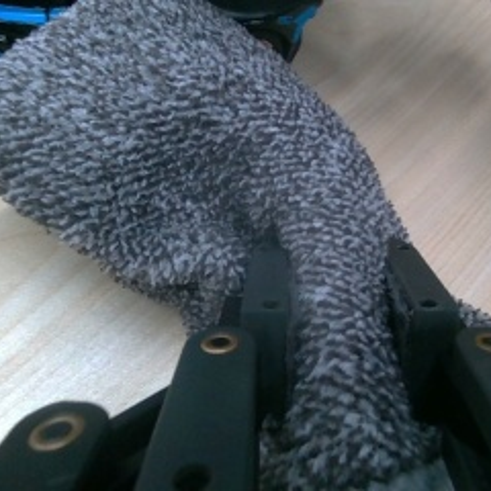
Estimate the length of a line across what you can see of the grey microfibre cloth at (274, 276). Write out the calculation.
Physical size ≈ 10.3 cm
Opposite edges: (36, 31), (431, 438)
Size in the image = √((431 - 36)² + (438 - 31)²) = 567 px
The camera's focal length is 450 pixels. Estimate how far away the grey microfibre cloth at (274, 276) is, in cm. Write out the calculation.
Distance from the camera = focal length × physical size / size in the image = 450 × 10.3 / 567 = 8.2 cm
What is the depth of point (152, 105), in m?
0.09
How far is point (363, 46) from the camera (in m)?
0.18
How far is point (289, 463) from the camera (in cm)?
7.1
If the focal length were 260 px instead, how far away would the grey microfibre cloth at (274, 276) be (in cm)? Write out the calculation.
Distance from the camera = focal length × physical size / size in the image = 260 × 10.3 / 567 = 4.7 cm
